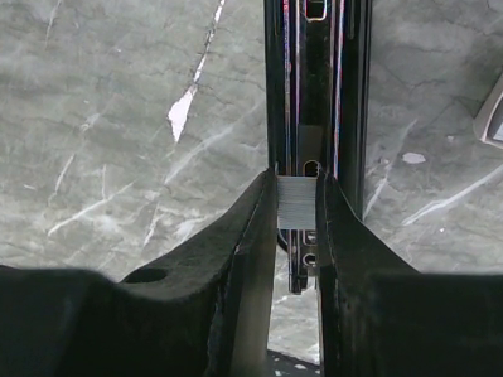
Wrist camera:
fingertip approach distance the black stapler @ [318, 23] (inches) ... 1
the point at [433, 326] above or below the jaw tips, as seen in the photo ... below
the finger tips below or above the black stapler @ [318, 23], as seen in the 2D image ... below
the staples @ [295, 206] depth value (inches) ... 6
